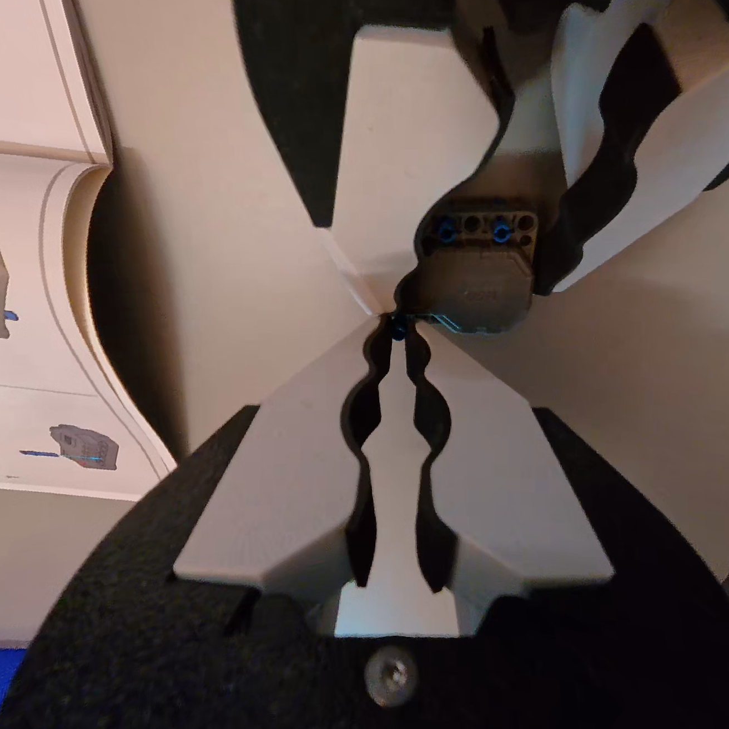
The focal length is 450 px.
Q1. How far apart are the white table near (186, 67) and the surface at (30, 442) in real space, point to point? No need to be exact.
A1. 7 in

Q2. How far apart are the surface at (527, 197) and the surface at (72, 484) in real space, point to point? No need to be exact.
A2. 10 in

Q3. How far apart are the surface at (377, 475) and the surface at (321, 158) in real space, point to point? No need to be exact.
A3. 7 in

